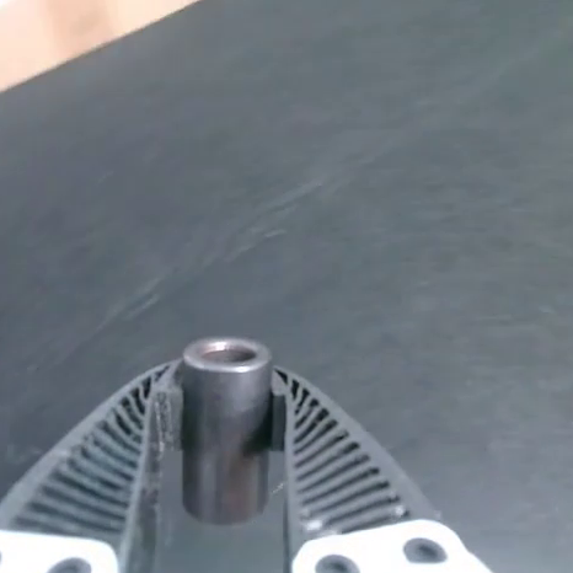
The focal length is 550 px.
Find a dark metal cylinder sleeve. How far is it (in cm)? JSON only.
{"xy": [221, 429], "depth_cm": 12.0}
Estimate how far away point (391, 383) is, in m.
0.249
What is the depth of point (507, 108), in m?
0.330
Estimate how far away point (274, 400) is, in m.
0.123
